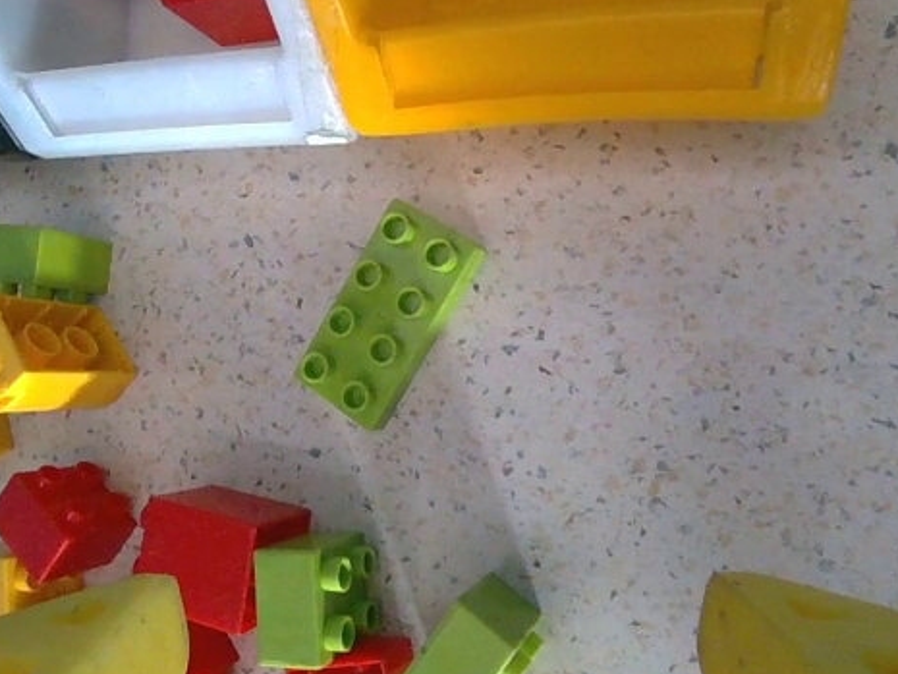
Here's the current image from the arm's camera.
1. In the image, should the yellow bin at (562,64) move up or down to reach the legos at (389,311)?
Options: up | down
down
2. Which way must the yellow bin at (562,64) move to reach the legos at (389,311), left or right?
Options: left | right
left
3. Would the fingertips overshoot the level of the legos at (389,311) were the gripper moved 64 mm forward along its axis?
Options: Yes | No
No
